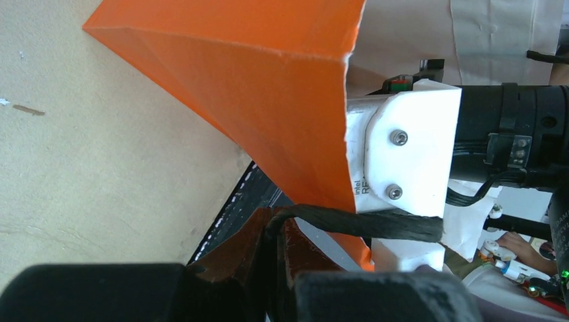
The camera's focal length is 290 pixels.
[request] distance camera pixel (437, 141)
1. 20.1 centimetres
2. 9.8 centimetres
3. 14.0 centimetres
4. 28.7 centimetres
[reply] 2
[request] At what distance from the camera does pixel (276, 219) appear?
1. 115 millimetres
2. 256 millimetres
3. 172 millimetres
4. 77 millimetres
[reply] 1
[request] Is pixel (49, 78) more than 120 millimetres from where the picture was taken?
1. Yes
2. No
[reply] 1
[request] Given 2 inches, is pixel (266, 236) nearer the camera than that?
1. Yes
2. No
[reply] 2
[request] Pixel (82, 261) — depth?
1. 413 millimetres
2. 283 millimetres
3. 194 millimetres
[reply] 2
